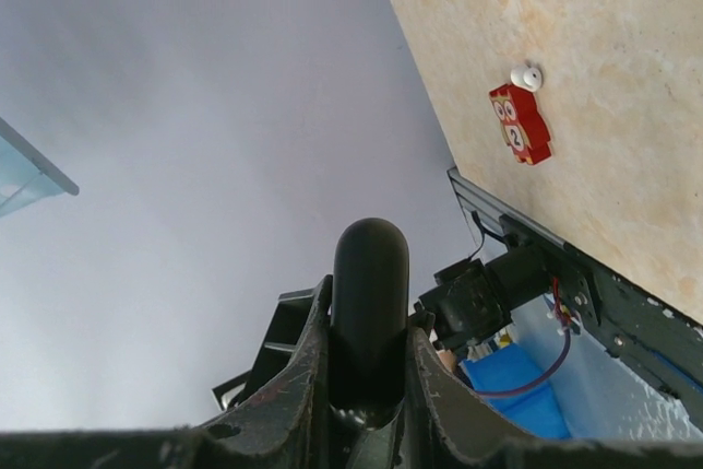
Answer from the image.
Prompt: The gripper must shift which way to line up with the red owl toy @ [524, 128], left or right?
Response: right

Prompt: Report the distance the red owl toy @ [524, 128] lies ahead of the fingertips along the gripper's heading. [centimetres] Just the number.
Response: 26.3

